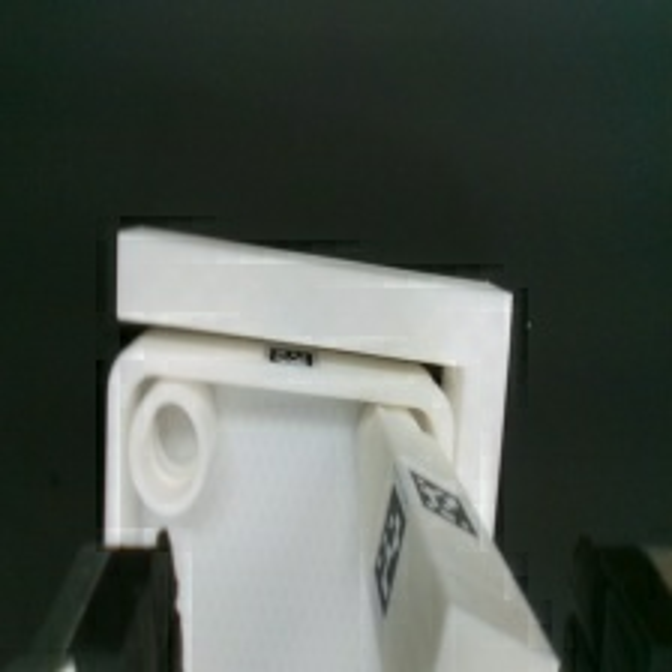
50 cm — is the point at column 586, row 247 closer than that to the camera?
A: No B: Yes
B
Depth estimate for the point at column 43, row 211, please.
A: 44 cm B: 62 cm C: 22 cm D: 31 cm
C
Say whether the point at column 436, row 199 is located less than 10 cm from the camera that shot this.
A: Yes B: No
B
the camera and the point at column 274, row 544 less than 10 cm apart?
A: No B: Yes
A
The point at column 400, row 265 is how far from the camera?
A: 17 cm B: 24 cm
B
